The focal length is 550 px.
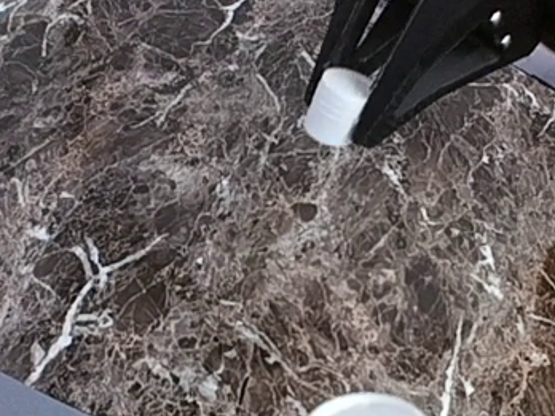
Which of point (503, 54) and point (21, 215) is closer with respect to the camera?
point (503, 54)

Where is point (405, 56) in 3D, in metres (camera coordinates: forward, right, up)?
(0.166, 0.040, 0.049)

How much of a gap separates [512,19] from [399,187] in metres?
0.234

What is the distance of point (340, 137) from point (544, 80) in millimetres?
515

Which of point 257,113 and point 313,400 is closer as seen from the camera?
point 313,400

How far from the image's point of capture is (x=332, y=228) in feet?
1.166

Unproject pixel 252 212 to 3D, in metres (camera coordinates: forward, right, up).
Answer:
(0.350, -0.016, -0.003)

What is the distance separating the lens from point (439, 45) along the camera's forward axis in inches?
6.23

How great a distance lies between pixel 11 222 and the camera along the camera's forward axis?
311 millimetres

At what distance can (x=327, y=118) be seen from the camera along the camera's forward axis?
0.606ft

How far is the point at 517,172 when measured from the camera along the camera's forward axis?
1.399ft

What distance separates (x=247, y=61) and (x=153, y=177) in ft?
0.452

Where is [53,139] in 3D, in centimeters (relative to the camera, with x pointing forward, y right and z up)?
(35.1, -15.2, 4.8)

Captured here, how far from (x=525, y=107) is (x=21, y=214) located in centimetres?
44.1

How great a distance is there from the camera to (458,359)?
1.045ft

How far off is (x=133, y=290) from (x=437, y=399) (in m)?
0.190

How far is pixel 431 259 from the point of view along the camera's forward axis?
14.10 inches

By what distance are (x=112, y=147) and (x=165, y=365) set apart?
153mm

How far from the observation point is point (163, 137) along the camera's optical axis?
0.370 metres

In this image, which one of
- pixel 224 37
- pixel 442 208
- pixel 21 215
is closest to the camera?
pixel 21 215

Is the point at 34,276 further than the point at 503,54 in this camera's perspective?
Yes

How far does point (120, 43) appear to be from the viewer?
415 mm

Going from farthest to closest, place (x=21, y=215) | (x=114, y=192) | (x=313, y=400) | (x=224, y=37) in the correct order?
1. (x=224, y=37)
2. (x=114, y=192)
3. (x=21, y=215)
4. (x=313, y=400)
